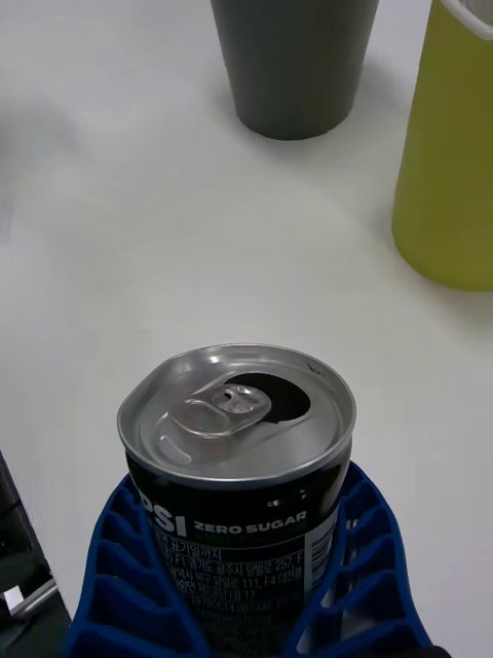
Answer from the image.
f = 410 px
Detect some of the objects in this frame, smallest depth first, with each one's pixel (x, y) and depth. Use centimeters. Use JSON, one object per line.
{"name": "yellow-green cup", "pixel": [443, 216], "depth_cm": 32.6}
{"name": "gray cup", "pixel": [294, 67], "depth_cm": 41.4}

